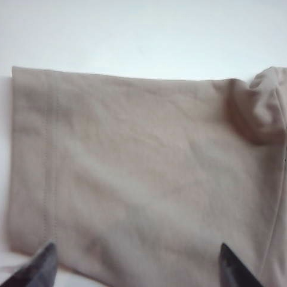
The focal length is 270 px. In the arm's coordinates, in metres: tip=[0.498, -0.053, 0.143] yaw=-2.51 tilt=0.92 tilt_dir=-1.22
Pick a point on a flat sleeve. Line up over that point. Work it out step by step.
Flat sleeve: pixel (138, 161)
Spot straight below the gripper: (96, 249)
Error right in the picture ≈ 0.024 m
Error up in the picture ≈ 0.062 m
Picture right, in the arm's axes = (cos(yaw), sin(yaw)) = (cos(-2.51), sin(-2.51)) = (-0.807, -0.590)
Picture up, in the arm's axes = (-sin(yaw), cos(yaw)) = (0.590, -0.807)
Move = error right * picture right + error up * picture up = 0.024 * (-0.807, -0.590) + 0.062 * (0.590, -0.807) = (0.017, -0.064) m
Goal = tip + move = (0.498, -0.053) + (0.017, -0.064) = (0.515, -0.117) m
Distance to move = sqrt(0.017^2 + (-0.064)^2) = 0.066 m
Lined up already (within 0.02 m)? 0.066 >= 0.02, so no
